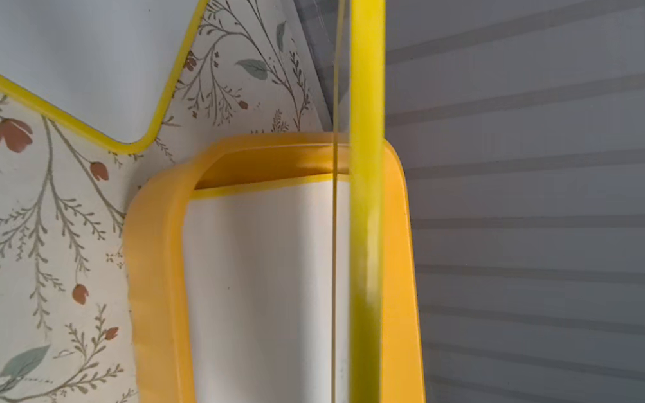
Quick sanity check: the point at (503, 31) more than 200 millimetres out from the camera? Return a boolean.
True
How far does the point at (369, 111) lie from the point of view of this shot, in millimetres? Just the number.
67
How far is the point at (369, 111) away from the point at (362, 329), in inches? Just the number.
1.3
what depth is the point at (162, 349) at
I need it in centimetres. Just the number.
21.9
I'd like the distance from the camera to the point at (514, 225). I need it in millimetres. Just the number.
409
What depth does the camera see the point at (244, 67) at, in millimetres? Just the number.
337
